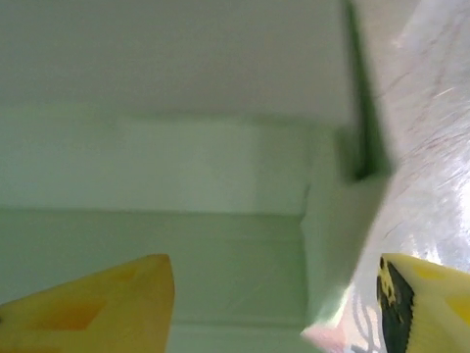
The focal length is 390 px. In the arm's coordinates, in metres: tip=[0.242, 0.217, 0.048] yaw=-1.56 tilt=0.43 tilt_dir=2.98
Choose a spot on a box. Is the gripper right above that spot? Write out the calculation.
Box: at (199, 129)
Where the gripper would land: (281, 154)
Offset right in the image ≈ -0.024 m
Offset up in the image ≈ 0.011 m
Image right, in the arm's axes = (cos(yaw), sin(yaw)) = (cos(-1.56), sin(-1.56)) = (0.011, -1.000)
Image up, in the arm's axes = (-sin(yaw), cos(yaw)) = (1.000, 0.011)
Move = offset right * image right + offset up * image up = -0.024 * (0.011, -1.000) + 0.011 * (1.000, 0.011) = (0.011, 0.024) m
Goal = tip + move = (0.242, 0.217) + (0.011, 0.024) = (0.253, 0.241) m
Length of the move = sqrt(0.011^2 + 0.024^2) = 0.026 m
Lined up (within 0.02 m)? 0.026 >= 0.02, so no
